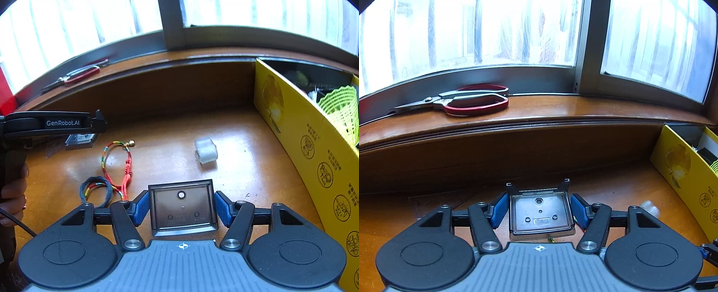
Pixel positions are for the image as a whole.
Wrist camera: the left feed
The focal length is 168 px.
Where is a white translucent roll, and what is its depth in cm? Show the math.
Pixel: (206, 150)
Endpoints: (203, 138), (209, 162)
Size in pixels = √((209 − 203)² + (162 − 138)²) = 25 px
Real size ≈ 3.2 cm
Distance from the camera = focal length × real size / size in pixels = 168 × 3.2 / 25 = 21.5 cm
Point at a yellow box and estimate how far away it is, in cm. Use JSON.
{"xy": [313, 146], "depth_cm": 13.9}
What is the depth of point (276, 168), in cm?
19.4
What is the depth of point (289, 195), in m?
0.17
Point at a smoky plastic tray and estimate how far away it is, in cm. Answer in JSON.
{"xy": [182, 211], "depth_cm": 12.6}
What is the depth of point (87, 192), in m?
0.20
